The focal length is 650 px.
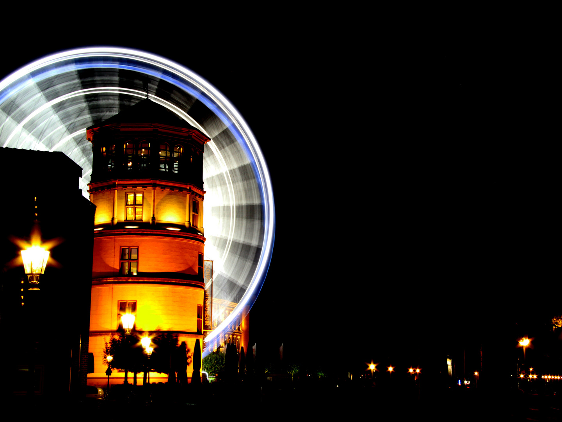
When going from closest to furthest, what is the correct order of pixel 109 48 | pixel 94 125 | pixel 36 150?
1. pixel 36 150
2. pixel 109 48
3. pixel 94 125

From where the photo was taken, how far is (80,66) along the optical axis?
158 feet

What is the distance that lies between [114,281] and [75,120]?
14107 millimetres

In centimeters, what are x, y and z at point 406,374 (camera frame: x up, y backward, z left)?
(-1668, -6630, -1285)

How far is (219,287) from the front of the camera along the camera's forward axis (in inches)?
2444

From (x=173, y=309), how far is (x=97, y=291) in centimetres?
641

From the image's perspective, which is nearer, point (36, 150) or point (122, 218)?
point (36, 150)

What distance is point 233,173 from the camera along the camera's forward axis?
2379 inches

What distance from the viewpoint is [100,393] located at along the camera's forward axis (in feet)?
143

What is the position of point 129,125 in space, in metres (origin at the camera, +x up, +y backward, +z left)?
(7.22, -55.24, 12.84)

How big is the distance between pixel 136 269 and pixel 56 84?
1597 cm

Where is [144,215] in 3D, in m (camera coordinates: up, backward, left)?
(-0.41, -54.88, 11.51)

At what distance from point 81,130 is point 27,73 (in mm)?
13755

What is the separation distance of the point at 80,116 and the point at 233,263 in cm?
1842

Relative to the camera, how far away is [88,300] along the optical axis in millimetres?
40883

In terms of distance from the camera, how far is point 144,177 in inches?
2168

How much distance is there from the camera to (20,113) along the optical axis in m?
47.6

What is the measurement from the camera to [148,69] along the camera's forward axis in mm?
51053

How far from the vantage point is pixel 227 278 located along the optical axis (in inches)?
2313

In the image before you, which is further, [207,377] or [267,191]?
[207,377]

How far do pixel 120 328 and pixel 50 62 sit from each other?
1913 cm

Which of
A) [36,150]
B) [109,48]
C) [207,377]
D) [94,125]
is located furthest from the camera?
[207,377]
